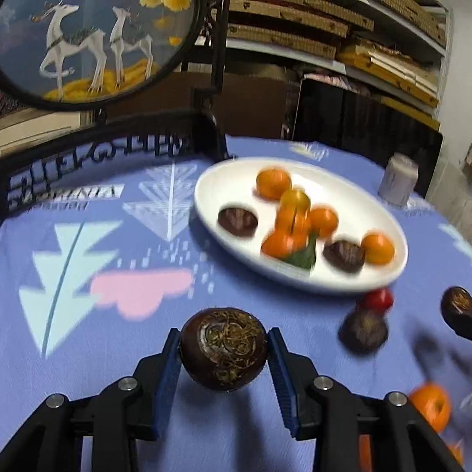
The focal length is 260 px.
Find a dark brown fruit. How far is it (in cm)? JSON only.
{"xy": [224, 349], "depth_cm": 10.2}
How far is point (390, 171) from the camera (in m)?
0.37
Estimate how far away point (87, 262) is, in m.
0.22
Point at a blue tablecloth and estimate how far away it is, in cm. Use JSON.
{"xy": [23, 365], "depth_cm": 13.5}
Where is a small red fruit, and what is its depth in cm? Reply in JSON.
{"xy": [378, 300], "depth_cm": 19.4}
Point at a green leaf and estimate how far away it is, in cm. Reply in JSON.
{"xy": [303, 257], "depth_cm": 19.1}
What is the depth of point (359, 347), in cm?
16.8
